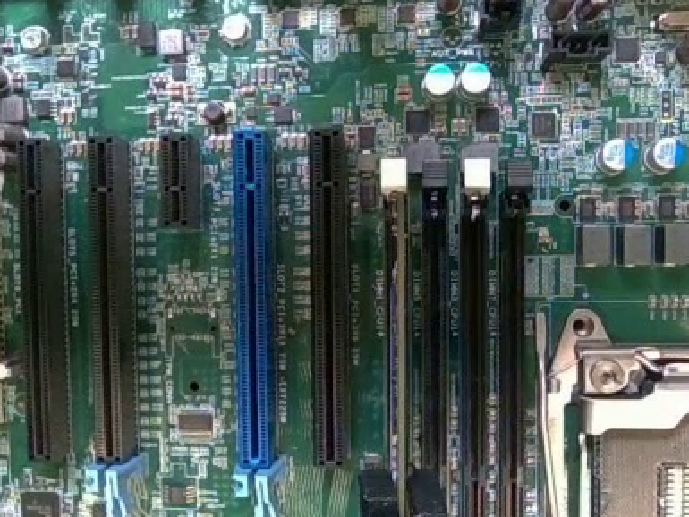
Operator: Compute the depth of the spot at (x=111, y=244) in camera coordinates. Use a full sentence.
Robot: The distance between the lens and the spot at (x=111, y=244) is 7.7in.
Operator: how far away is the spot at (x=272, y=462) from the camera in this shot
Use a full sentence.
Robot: Seen from the camera, the spot at (x=272, y=462) lies at a depth of 7.5in.
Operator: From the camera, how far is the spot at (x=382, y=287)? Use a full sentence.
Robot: Along the camera's viewing axis, the spot at (x=382, y=287) is 7.6in out.
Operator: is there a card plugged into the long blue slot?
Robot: No, the blue slot is empty.
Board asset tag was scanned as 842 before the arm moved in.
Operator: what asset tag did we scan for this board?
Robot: The scanned asset tag was 842.
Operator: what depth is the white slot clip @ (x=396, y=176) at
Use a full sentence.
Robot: The distance from the camera to the white slot clip @ (x=396, y=176) comes out to 6.9in.
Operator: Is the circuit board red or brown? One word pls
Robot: Green
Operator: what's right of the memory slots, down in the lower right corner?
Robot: The processor socket
